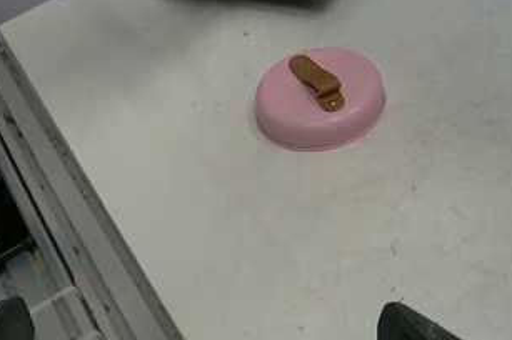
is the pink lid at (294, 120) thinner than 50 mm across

No.

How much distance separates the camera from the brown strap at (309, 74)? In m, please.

~0.545 m.

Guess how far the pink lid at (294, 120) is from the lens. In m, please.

~0.525 m.

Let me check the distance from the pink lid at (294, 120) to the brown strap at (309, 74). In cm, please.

~4.9 cm.

